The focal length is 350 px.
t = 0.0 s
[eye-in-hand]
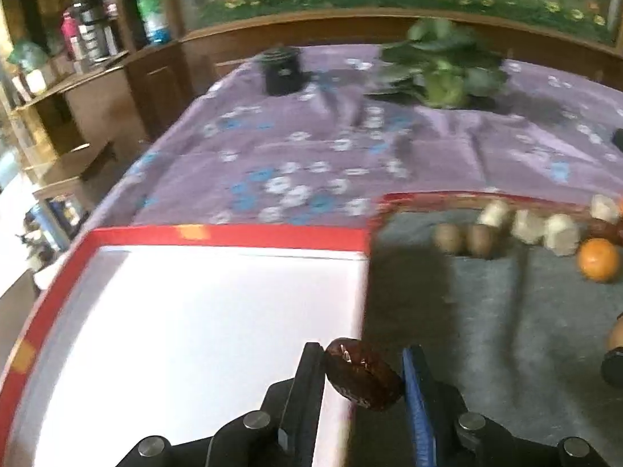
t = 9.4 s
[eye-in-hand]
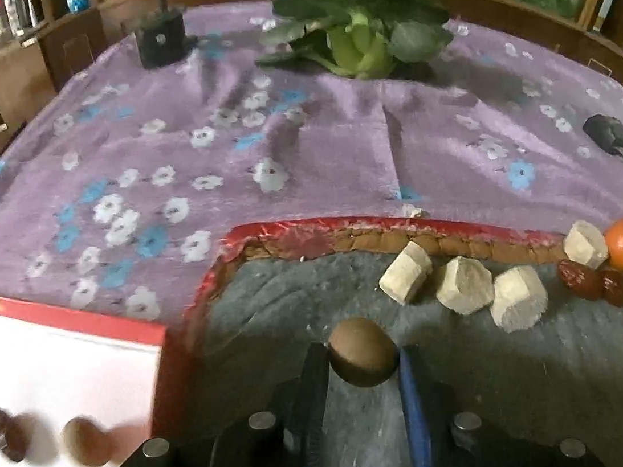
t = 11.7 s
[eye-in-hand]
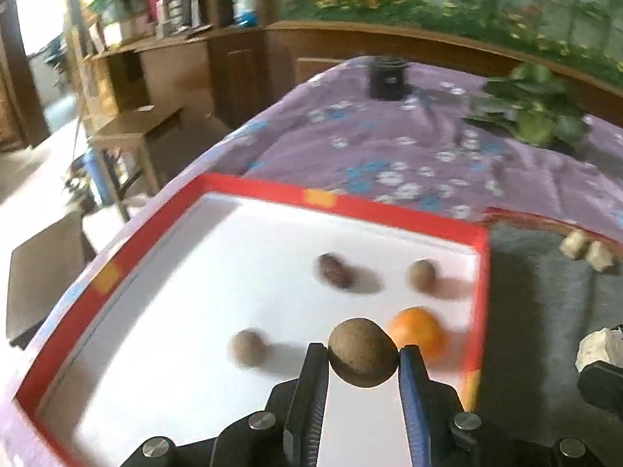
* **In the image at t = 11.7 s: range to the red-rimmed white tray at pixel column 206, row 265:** 25.2 cm.
